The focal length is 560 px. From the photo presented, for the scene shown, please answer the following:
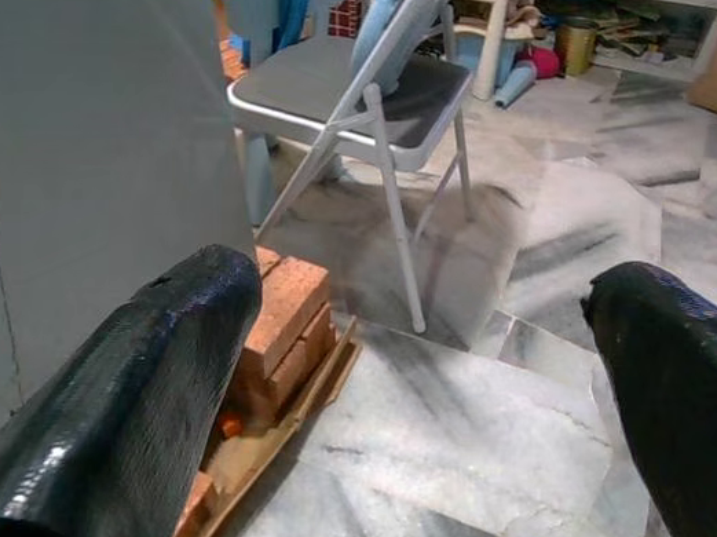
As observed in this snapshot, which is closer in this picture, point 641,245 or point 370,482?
point 370,482

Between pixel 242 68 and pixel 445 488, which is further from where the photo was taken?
pixel 242 68

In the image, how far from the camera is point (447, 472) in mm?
895

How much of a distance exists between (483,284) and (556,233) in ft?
0.914

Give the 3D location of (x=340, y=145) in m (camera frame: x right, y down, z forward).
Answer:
(-0.029, -0.201, 0.903)

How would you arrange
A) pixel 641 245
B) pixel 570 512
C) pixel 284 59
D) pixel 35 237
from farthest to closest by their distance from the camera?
1. pixel 641 245
2. pixel 284 59
3. pixel 570 512
4. pixel 35 237

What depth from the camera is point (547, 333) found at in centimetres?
110.8

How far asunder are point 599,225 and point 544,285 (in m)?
0.293

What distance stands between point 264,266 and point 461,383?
0.413 meters

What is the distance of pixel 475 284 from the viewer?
1205mm

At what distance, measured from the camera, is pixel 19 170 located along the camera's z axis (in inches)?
17.04

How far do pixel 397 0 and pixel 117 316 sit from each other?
33.08 inches

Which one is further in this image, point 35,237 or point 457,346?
point 457,346

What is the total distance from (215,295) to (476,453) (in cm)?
91.2

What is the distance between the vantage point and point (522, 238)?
1323 mm

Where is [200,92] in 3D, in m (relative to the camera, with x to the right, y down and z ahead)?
(-0.184, -0.204, 0.646)

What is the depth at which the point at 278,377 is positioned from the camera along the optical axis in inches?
34.36

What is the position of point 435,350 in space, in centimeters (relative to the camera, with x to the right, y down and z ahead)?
(14.8, 15.7, 107.0)

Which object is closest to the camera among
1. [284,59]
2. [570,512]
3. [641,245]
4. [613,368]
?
[613,368]

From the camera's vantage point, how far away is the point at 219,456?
0.898m

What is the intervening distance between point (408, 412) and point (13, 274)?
2.232 ft

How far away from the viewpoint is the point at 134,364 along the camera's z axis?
0.213ft

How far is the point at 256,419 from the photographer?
36.79 inches
